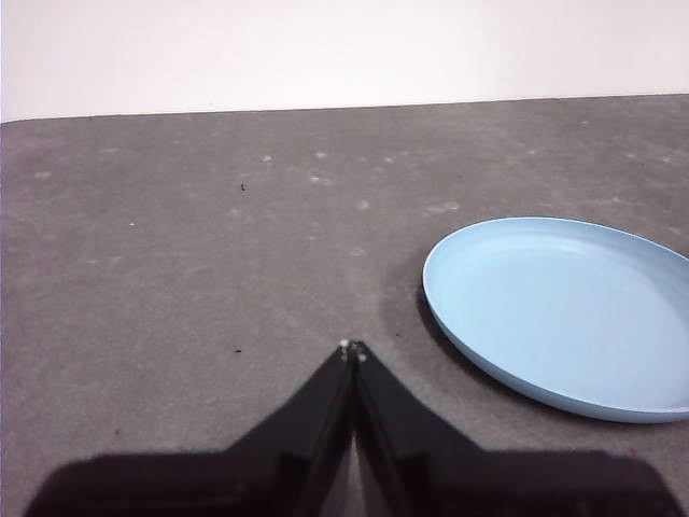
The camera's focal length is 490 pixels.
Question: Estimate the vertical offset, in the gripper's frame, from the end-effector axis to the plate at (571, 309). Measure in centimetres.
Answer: 7.8 cm down

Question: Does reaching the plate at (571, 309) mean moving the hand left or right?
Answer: right

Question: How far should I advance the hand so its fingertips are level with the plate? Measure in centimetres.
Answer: roughly 18.7 cm

